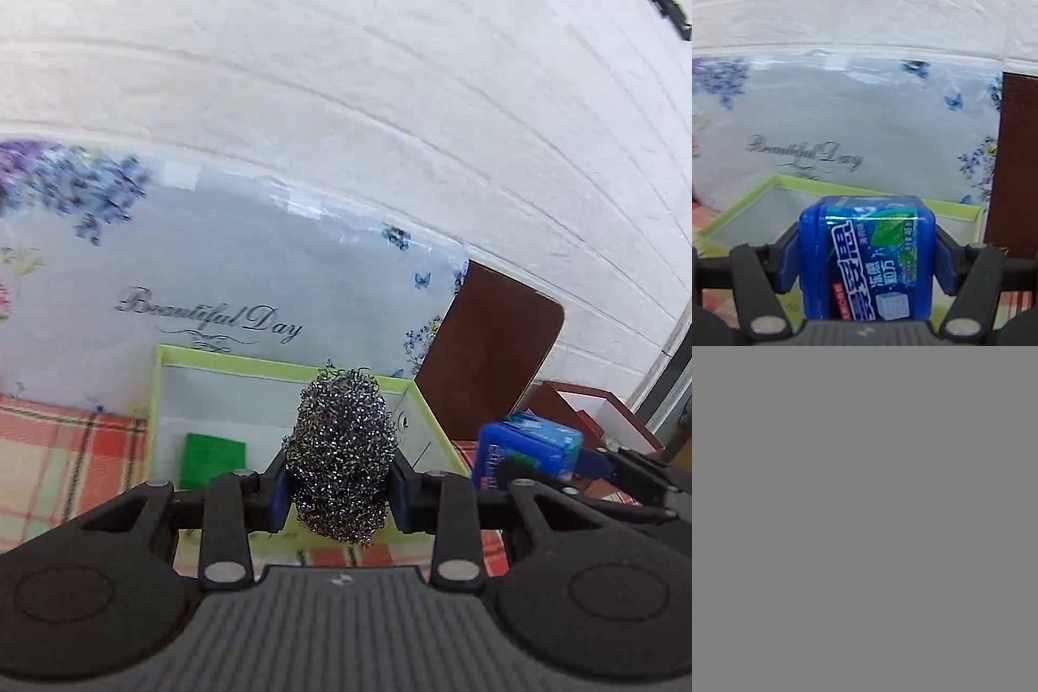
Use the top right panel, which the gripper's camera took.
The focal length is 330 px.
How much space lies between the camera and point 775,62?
395 mm

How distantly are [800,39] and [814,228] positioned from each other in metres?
0.34

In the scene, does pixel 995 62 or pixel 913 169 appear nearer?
pixel 995 62

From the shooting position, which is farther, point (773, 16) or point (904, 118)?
point (773, 16)

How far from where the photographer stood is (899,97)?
356mm

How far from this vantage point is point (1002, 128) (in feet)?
1.08

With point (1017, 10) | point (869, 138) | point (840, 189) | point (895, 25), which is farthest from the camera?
point (840, 189)

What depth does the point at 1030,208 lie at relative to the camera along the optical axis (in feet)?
1.15

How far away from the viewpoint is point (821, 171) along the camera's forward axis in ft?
1.41

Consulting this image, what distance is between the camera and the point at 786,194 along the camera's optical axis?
459 millimetres

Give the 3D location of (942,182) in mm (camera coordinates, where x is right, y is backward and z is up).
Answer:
(90, -376, -11)

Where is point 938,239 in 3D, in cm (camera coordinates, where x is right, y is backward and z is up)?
(2.7, -11.9, -2.5)

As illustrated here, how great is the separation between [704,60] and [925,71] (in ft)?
1.10

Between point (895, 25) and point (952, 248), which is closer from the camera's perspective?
point (952, 248)

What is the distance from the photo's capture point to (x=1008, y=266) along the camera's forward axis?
0.09 meters

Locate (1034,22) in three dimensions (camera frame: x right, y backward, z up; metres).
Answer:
(0.182, -0.293, 0.157)

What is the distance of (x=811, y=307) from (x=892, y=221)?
4.5 centimetres

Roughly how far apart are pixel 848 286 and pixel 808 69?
1.044 ft

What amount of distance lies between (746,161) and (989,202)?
342 millimetres

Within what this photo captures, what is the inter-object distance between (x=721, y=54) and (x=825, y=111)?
20.4cm

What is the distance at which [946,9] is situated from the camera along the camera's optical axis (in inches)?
12.66

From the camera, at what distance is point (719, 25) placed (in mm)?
427

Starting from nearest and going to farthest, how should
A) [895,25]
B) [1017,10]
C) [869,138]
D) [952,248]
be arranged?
1. [952,248]
2. [1017,10]
3. [895,25]
4. [869,138]
